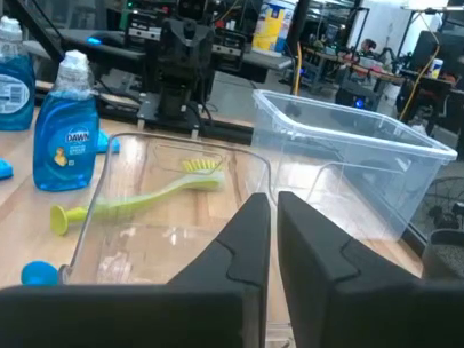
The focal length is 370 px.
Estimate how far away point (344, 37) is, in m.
5.402
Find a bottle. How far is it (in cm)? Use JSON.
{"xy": [68, 120], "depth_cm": 42.0}
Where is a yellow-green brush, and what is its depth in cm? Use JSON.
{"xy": [205, 178], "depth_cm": 53.9}
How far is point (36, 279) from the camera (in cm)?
28.8
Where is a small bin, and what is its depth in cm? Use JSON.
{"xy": [352, 160], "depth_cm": 45.0}
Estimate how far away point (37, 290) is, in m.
0.035
